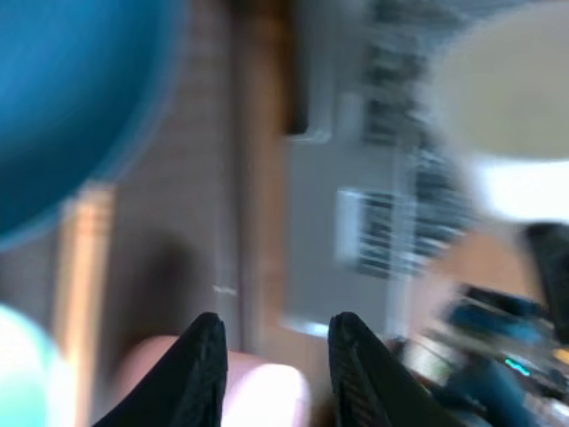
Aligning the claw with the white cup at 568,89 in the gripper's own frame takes 9.6 cm right and 3.3 cm up.
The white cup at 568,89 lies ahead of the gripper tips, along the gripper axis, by 7.2 cm.
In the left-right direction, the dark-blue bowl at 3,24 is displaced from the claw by 11.2 cm left.
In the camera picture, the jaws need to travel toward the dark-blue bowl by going up.
